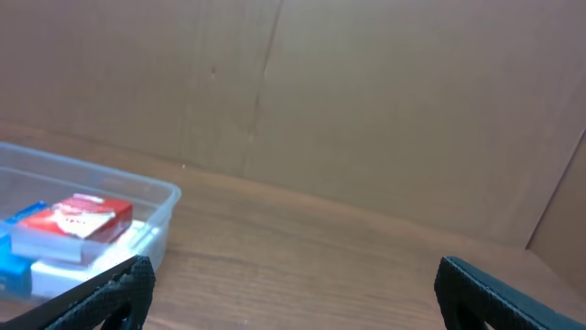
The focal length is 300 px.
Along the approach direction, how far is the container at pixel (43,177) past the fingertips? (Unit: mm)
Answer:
268 mm
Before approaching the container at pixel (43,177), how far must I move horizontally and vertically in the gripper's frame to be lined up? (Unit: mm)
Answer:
325 mm to the left, 105 mm down
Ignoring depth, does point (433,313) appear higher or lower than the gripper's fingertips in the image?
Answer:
lower
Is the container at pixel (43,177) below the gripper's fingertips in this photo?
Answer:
no
